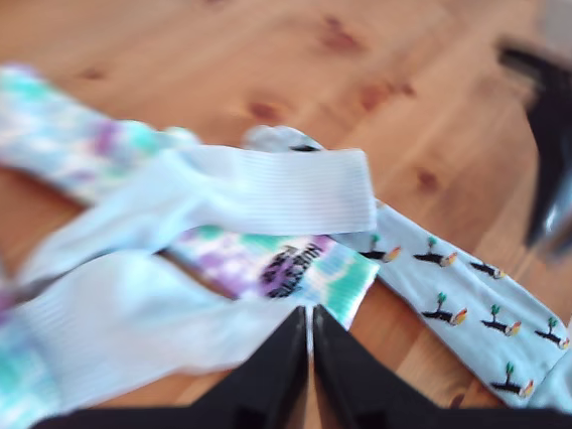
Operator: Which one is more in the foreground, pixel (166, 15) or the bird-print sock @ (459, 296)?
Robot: the bird-print sock @ (459, 296)
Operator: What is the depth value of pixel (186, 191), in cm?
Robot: 31.5 cm
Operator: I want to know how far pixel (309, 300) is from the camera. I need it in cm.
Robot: 29.1 cm
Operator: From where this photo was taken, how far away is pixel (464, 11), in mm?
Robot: 528 mm
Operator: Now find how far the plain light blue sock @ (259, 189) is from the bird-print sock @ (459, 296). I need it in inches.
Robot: 6.3 in
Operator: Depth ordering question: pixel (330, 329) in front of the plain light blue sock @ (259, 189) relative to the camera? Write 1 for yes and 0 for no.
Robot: 1
